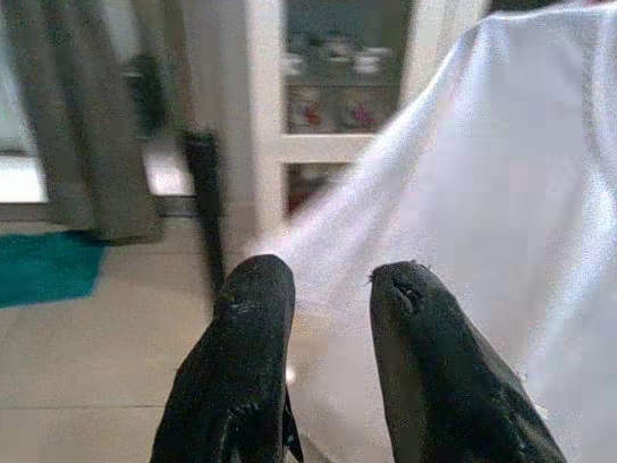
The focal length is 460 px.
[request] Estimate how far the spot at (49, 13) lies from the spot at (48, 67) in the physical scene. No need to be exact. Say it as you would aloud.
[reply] eleven centimetres
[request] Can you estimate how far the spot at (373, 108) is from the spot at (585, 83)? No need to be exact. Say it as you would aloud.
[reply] sixty-five centimetres
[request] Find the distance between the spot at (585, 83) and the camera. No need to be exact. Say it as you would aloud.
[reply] twenty-nine centimetres
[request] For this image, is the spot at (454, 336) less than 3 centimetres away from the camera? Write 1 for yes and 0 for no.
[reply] 0
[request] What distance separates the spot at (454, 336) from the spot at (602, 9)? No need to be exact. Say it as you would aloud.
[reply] thirty centimetres
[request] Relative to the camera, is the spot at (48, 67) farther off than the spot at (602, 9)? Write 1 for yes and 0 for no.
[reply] 1
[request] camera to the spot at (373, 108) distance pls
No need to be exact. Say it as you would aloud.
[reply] ninety-two centimetres
